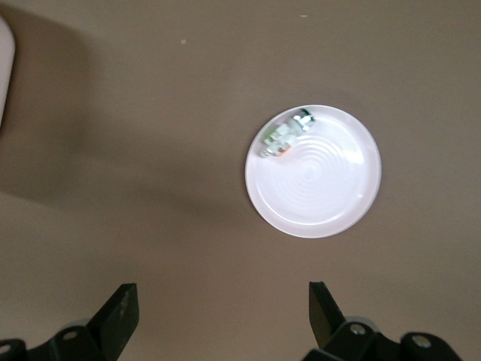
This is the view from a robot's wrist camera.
Q: What's the left-right separation from the fingertips to the plate @ (313, 191)? Tell me briefly.
A: The lateral move that lines the hand up with the plate @ (313, 191) is 114 millimetres right.
Q: What's the range from the camera to the plate @ (313, 191)? Tell me briefly.
A: Relative to the camera, the plate @ (313, 191) sits at a depth of 416 millimetres.
